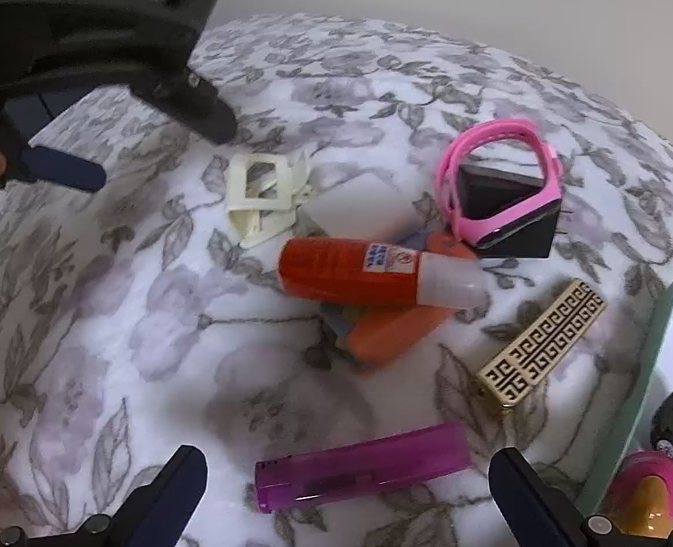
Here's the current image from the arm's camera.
The gold patterned bar at (541, 358) lies at a distance from the green-rimmed tray at (628, 402) of about 4.9 cm.
The floral blanket at (66, 356) lies at a distance from the purple lighter at (362, 474) of about 18.3 cm.
The orange glue bottle at (368, 277) lies at a distance from the spot at pixel (213, 492) of about 10.5 cm.
The spot at pixel (396, 215) lies at a distance from the pink watch at (501, 182) of about 5.1 cm.
The spot at pixel (417, 532) lies at a distance from the spot at pixel (343, 469) of about 3.9 cm.
The spot at pixel (350, 191) lies at a distance from the spot at pixel (150, 199) of about 15.9 cm.
Measured from the camera, the spot at pixel (350, 191) sits behind the purple lighter at (362, 474) by 6.6 cm.
The orange glue bottle at (368, 277) appears at a camera distance of 12.5 cm.
